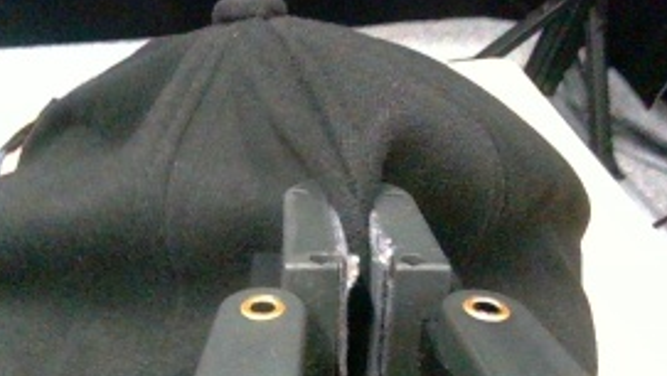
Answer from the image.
spatial distance the surface at <79, 43> to the surface at <653, 129>	1.61 meters
the surface at <38, 40> camera range	1.33 meters
camera-to-surface at <646, 212> distance	1.41 meters
depth to the surface at <82, 310>	0.12 meters
the surface at <79, 43> camera distance	1.37 meters
